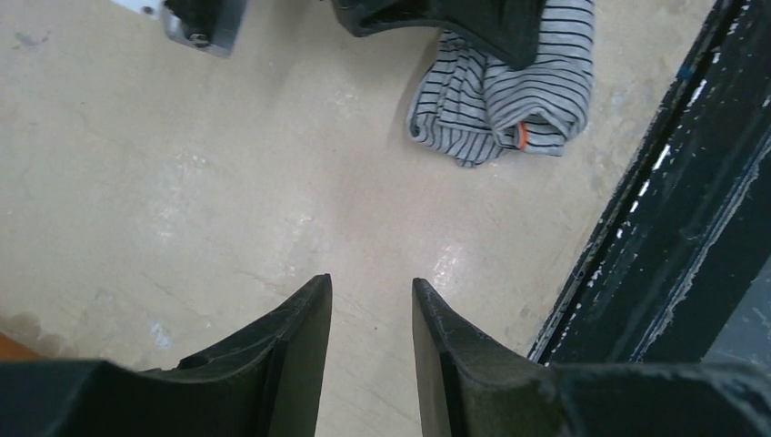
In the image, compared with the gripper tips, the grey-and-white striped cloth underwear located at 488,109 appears higher.
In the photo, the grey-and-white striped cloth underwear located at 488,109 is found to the right of the gripper.
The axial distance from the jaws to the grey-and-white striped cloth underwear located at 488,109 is 11.3 cm.
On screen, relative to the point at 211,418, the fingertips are higher.
